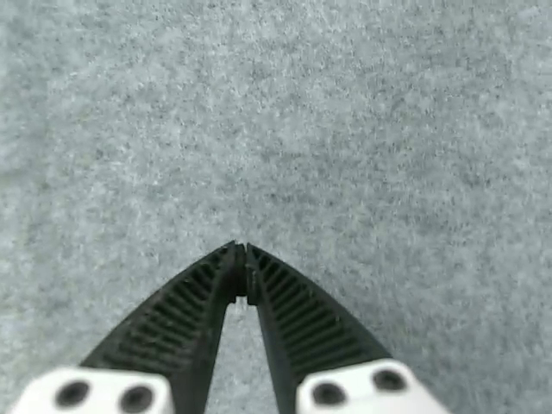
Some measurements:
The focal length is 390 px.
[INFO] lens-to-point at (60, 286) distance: 15.7 centimeters
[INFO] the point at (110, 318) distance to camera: 15.8 centimeters
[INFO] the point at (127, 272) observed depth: 16.0 centimeters
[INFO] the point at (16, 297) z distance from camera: 15.5 centimeters
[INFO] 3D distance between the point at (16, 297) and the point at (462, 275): 18.7 centimeters
